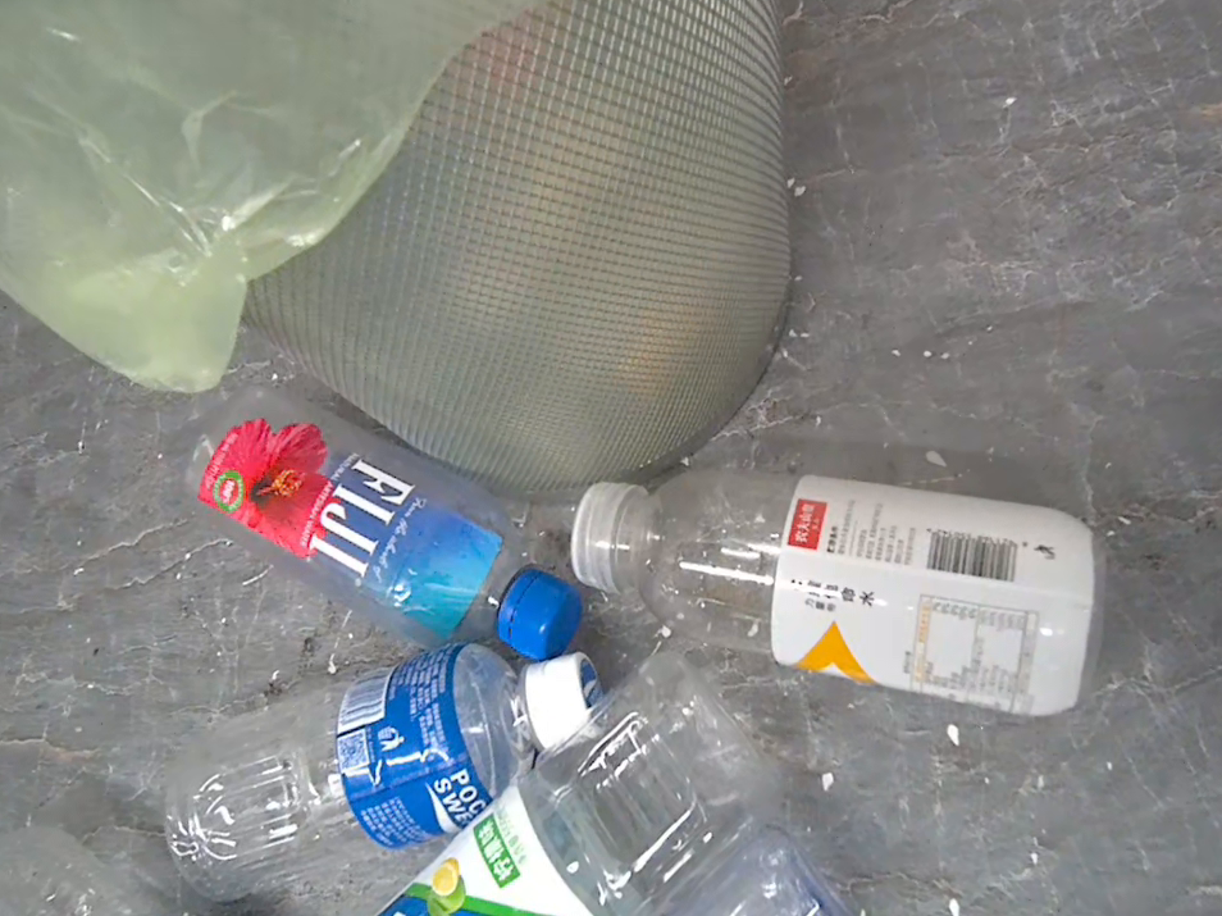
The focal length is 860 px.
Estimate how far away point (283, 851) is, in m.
0.315
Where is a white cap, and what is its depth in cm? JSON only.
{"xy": [600, 509], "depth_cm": 34.0}
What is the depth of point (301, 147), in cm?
16.6
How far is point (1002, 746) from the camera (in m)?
0.325
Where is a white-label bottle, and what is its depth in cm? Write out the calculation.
Location: (881, 584)
Edge pixels: (573, 534), (1097, 622)
Size in the image = √((1097 - 573)² + (622 - 534)²) = 531 px
Real size ≈ 18.9 cm
Distance = focal length × real size / size in the image = 860 × 18.9 / 531 = 30.6 cm
